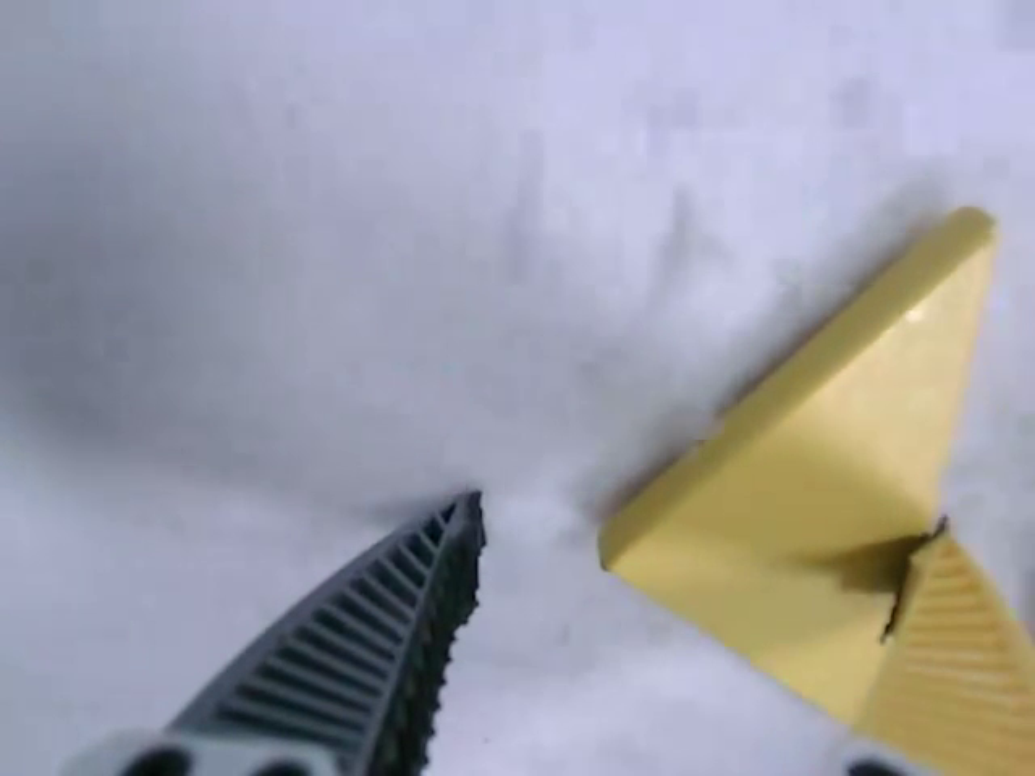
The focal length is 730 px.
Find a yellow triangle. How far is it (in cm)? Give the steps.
Position in the image: (809, 469)
Opposite edges: (719, 638), (992, 221)
Size in the image = √((992 - 719)² + (638 - 221)²) = 498 px
Actual size ≈ 7.2 cm
Distance from the camera = focal length × actual size / size in the image = 730 × 7.2 / 498 = 10.6 cm
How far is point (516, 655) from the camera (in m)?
0.14
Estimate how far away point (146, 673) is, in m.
0.14
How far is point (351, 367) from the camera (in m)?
0.11
